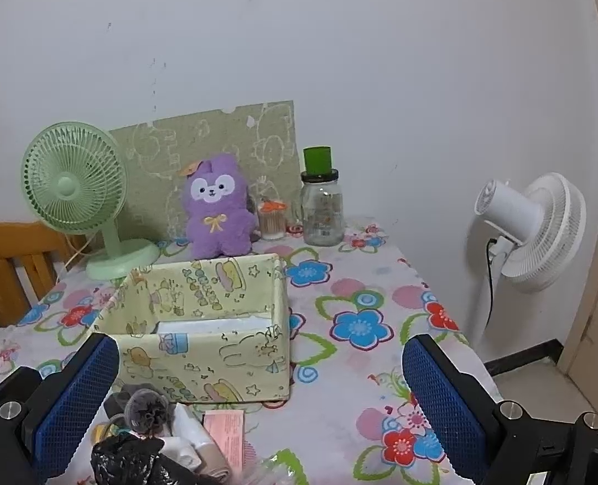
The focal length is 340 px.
The spot at pixel [19, 49] is how far from the camera? Use a full sentence.
Answer:
The distance from the camera to the spot at pixel [19, 49] comes out to 535 millimeters.
What's the camera depth reading for the spot at pixel [287, 119]? Use a full sentence.
Answer:
Seen from the camera, the spot at pixel [287, 119] lies at a depth of 707 millimeters.
Depth check: which is nearer the camera, the spot at pixel [230, 4] or the spot at pixel [125, 407]? Use a full sentence.
Answer:
Looking at the spot at pixel [230, 4] and the spot at pixel [125, 407], what sits nearer the lens is the spot at pixel [125, 407].
Of the spot at pixel [325, 429] and the spot at pixel [404, 476], is the latter farther from the camera? Reply YES or NO.
Answer:
NO
